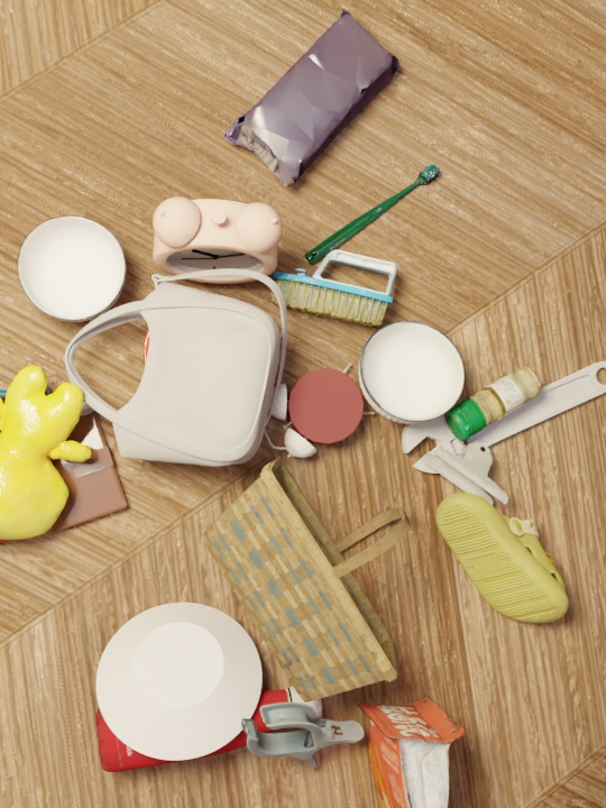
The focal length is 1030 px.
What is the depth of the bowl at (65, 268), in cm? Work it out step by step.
Edges: (17, 268), (126, 268)
Real size across the view ≈ 11.8 cm
Size in the image = 126 - 17 = 109 px
Distance = focal length · real size / size in the image = 1030 · 11.8 / 109 = 111.5 cm
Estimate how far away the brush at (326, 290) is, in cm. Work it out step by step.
Edges: (275, 272), (392, 298)
Real size across the view ≈ 13.5 cm
Size in the image = √((392 - 275)² + (298 - 272)²) = 120 px
Distance = focal length · real size / size in the image = 1030 · 13.5 / 120 = 115.9 cm
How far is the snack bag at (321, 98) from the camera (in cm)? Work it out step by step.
Edges: (374, 36), (260, 158)
Real size across the view ≈ 18.9 cm
Size in the image = √((374 - 260)² + (158 - 36)²) = 167 px
Distance = focal length · real size / size in the image = 1030 · 18.9 / 167 = 116.6 cm
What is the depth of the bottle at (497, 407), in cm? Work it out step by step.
Edges: (450, 430), (535, 375)
Real size across the view ≈ 11.5 cm
Size in the image = √((535 - 450)² + (430 - 375)²) = 101 px
Distance = focal length · real size / size in the image = 1030 · 11.5 / 101 = 117.3 cm
